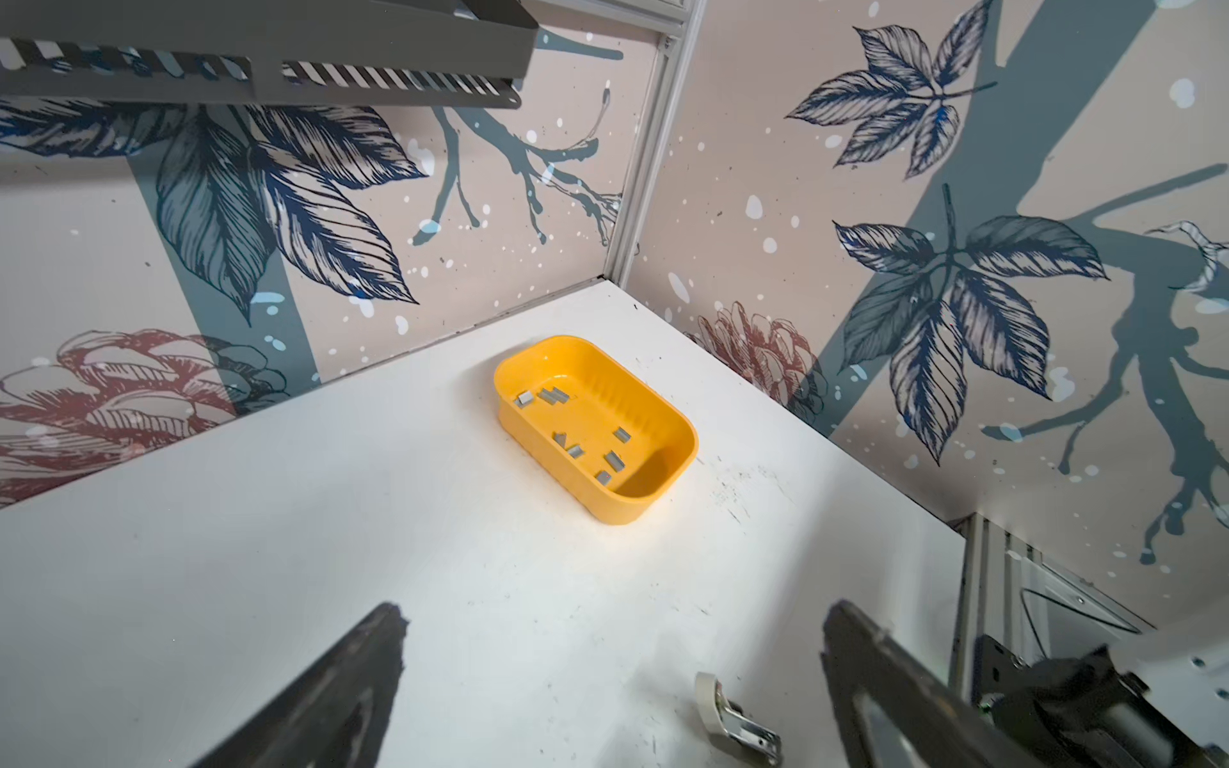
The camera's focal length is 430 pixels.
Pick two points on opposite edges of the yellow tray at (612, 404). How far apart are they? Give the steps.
True size ~ 24.7 cm
Edge pixels: (520, 352), (665, 490)
Size in pixels = sqrt((665 - 520)**2 + (490 - 352)**2) = 200 px
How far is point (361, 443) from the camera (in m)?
0.480
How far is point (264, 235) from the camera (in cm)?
42.7
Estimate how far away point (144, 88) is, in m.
0.225
